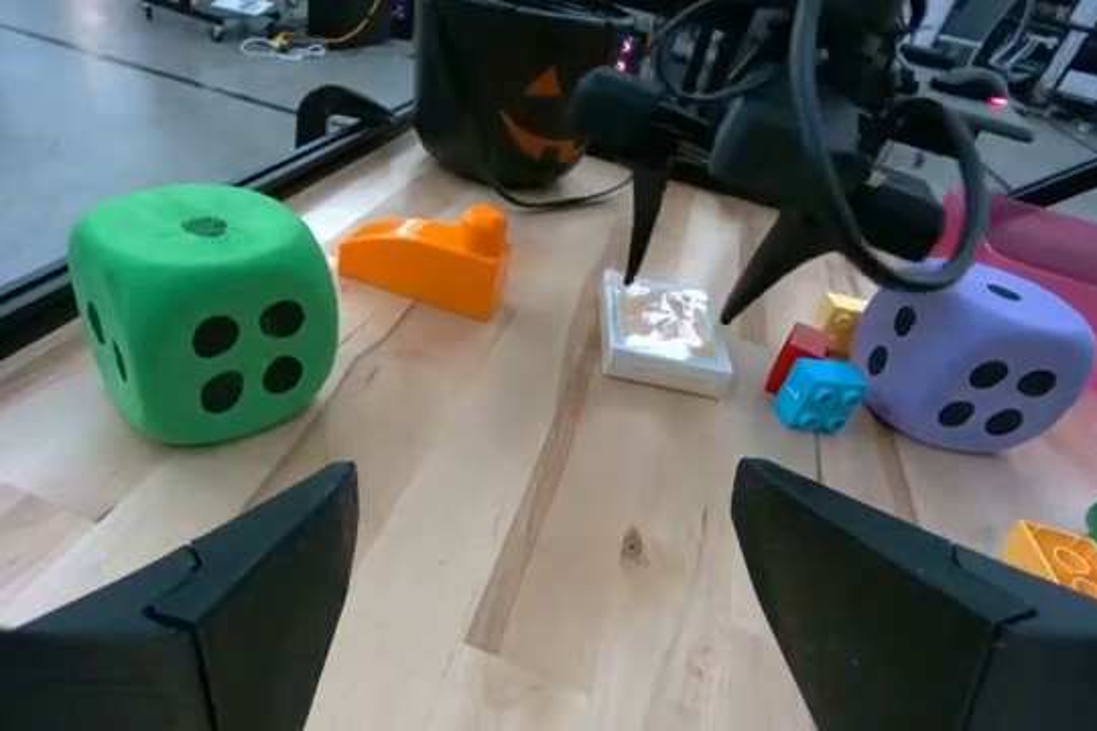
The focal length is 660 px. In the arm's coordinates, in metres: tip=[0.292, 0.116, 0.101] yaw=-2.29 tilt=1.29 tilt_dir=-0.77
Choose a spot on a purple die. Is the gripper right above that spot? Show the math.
Purple die: at (972, 364)
Spot straight below the gripper: below the image
Offset right in the image ≈ 0.238 m
Offset up in the image ≈ 0.182 m
Image right, in the arm's axes = (cos(yaw), sin(yaw)) = (cos(-2.29), sin(-2.29)) = (-0.659, -0.752)
Image up, in the arm's axes = (-sin(yaw), cos(yaw)) = (0.752, -0.659)
Move = offset right × image right + offset up × image up = 0.238 × (-0.659, -0.752) + 0.182 × (0.752, -0.659) = (-0.020, -0.299) m
Target = tip + move = (0.292, 0.116) + (-0.020, -0.299) = (0.272, -0.183) m
Length of the move = √((-0.020)² + (-0.299)²) = 0.300 m
Lined up (within 0.02 m)? 0.300 ≥ 0.02, so no
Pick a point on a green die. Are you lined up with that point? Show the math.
Green die: at (204, 307)
Spot straight below the gripper: below the image
Offset right in the image ≈ -0.101 m
Offset up in the image ≈ 0.115 m
Image right, in the arm's axes = (cos(yaw), sin(yaw)) = (cos(-2.29), sin(-2.29)) = (-0.659, -0.752)
Image up, in the arm's axes = (-sin(yaw), cos(yaw)) = (0.752, -0.659)
Move = offset right × image right + offset up × image up = -0.101 × (-0.659, -0.752) + 0.115 × (0.752, -0.659) = (0.153, 0.000) m
Target = tip + move = (0.292, 0.116) + (0.153, 0.000) = (0.445, 0.116) m
Length of the move = √(0.153² + 0.000²) = 0.153 m
Lined up (within 0.02 m)? 0.153 ≥ 0.02, so no
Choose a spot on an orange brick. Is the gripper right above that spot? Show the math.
Orange brick: at (427, 258)
Spot straight below the gripper: below the image
Offset right in the image ≈ -0.032 m
Offset up in the image ≈ 0.249 m
Image right, in the arm's axes = (cos(yaw), sin(yaw)) = (cos(-2.29), sin(-2.29)) = (-0.659, -0.752)
Image up, in the arm's axes = (-sin(yaw), cos(yaw)) = (0.752, -0.659)
Move = offset right × image right + offset up × image up = -0.032 × (-0.659, -0.752) + 0.249 × (0.752, -0.659) = (0.208, -0.140) m
Target = tip + move = (0.292, 0.116) + (0.208, -0.140) = (0.500, -0.024) m
Length of the move = √(0.208² + (-0.140)²) = 0.251 m
Lined up (within 0.02 m)? 0.251 ≥ 0.02, so no
